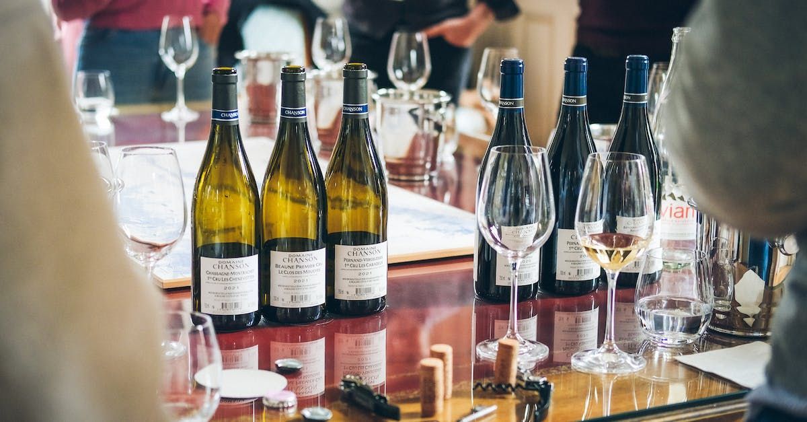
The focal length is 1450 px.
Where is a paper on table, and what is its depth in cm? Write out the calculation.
Pixel: (734, 363)
Endpoints: (675, 359), (766, 364)
Size in pixels = sqrt((766 - 675)^2 + (364 - 359)^2) = 91 px
Actual size: about 9.4 cm
Distance = focal length * actual size / size in pixels = 1450 * 9.4 / 91 = 149.8 cm
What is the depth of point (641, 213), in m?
1.509
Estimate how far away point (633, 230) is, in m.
1.517
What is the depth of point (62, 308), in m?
0.990
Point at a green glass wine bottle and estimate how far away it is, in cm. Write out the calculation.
Pixel: (356, 208)
Endpoints: (354, 63), (356, 313)
Size in pixels = sqrt((356 - 354)^2 + (313 - 63)^2) = 250 px
Actual size: about 29.2 cm
Distance = focal length * actual size / size in pixels = 1450 * 29.2 / 250 = 169.4 cm
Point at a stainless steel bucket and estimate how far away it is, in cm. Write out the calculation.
Pixel: (744, 277)
Endpoints: (734, 229), (757, 336)
Size in pixels = sqrt((757 - 734)^2 + (336 - 229)^2) = 109 px
Actual size: about 12.0 cm
Distance = focal length * actual size / size in pixels = 1450 * 12.0 / 109 = 159.6 cm
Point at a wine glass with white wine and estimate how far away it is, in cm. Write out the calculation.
Pixel: (613, 240)
Endpoints: (606, 373), (618, 153)
Size in pixels = sqrt((618 - 606)^2 + (373 - 153)^2) = 220 px
Actual size: about 23.0 cm
Distance = focal length * actual size / size in pixels = 1450 * 23.0 / 220 = 151.6 cm
